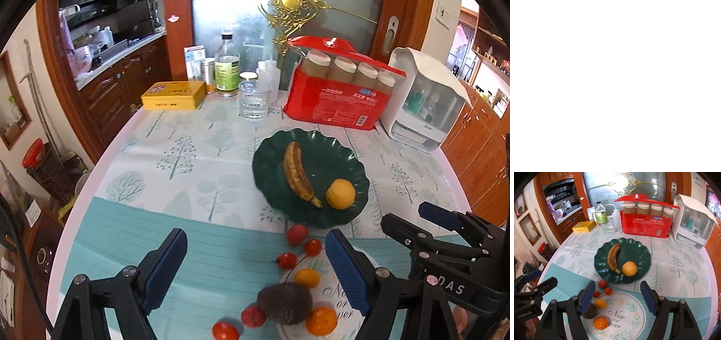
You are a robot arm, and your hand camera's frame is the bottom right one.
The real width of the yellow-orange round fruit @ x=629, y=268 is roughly 5.4 centimetres.
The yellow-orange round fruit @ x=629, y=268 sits 26.5 centimetres from the camera.
